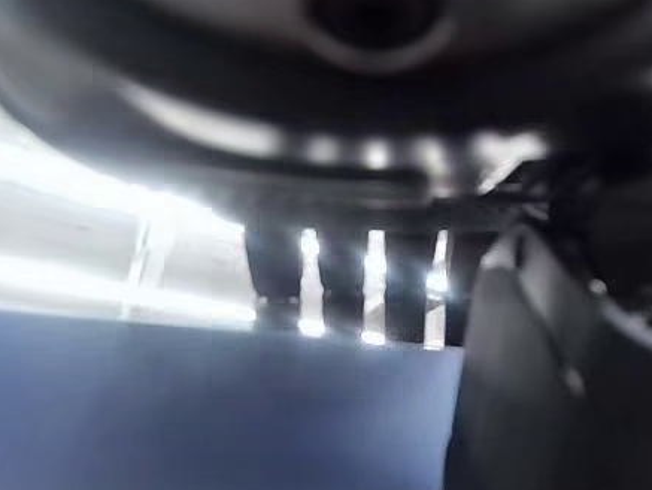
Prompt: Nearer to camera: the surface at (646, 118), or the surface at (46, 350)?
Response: The surface at (646, 118)

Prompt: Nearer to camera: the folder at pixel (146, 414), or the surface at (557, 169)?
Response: The surface at (557, 169)

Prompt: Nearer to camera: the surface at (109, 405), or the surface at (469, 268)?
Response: The surface at (109, 405)

